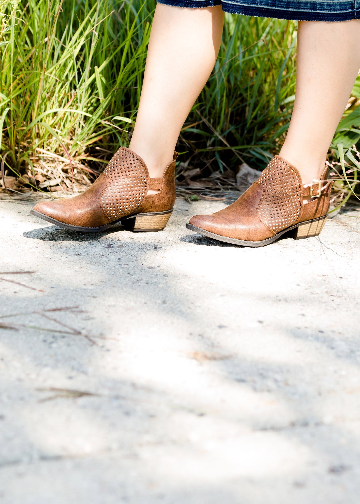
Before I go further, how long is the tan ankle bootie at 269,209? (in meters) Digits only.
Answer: 0.25
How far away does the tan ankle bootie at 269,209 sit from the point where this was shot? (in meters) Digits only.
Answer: 1.28
